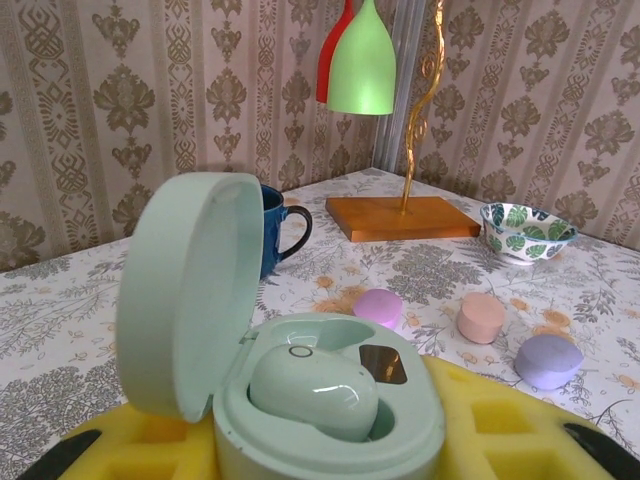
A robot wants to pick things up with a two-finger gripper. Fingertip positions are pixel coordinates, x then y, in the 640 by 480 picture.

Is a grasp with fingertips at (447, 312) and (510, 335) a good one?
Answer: Yes

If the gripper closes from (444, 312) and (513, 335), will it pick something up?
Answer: Yes

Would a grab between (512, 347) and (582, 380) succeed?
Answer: Yes

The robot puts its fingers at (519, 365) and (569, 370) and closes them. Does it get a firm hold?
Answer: No

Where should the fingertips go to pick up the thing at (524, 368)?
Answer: [[515, 345], [579, 395]]

